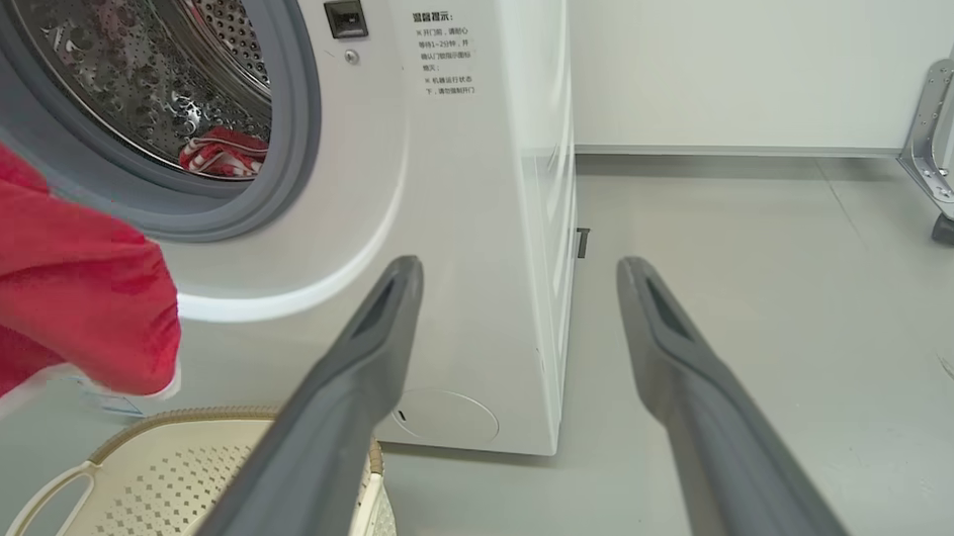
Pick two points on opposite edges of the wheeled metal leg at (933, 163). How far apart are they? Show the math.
True size ≈ 23.6 cm
Edges: (923, 87), (945, 242)
Size in the image = √((945 - 923)² + (242 - 87)²) = 157 px
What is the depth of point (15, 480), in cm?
56.5
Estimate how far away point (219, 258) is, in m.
0.41
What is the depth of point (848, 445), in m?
0.50
